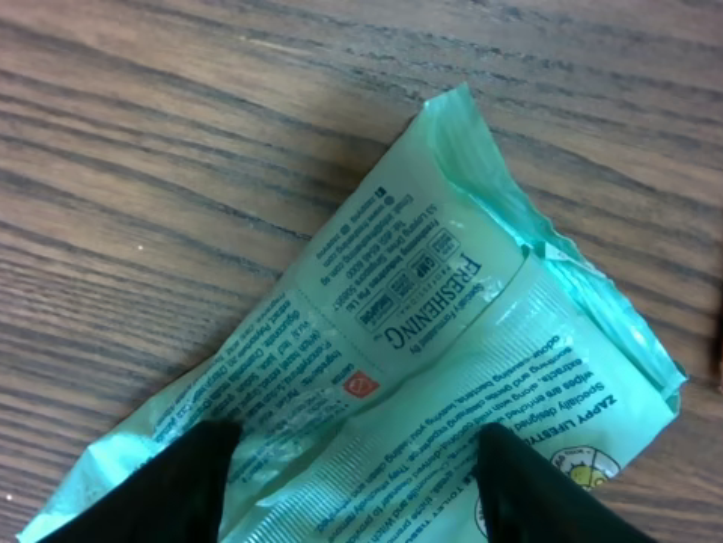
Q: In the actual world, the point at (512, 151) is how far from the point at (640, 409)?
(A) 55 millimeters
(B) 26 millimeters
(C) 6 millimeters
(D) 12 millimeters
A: A
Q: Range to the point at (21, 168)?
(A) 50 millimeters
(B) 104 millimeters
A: B
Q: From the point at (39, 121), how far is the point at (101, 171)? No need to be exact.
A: 16 millimeters
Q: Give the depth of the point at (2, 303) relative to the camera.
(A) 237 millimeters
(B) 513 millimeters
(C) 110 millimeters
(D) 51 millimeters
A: C
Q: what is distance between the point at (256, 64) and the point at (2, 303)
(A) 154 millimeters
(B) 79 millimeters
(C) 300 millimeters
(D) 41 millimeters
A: B
